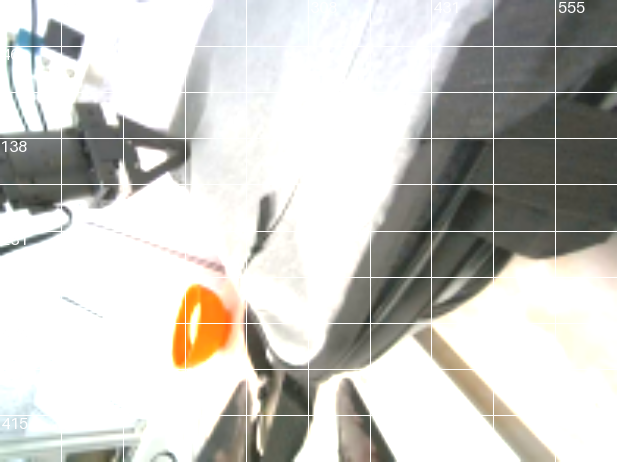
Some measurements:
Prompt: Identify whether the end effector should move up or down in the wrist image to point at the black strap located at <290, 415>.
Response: Down

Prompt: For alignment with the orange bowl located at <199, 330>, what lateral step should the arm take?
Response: 12.8cm left

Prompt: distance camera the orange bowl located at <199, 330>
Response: 38.1cm

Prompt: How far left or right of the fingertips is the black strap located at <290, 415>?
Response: 0.5cm left

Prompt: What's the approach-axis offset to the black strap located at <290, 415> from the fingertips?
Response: 7.7cm

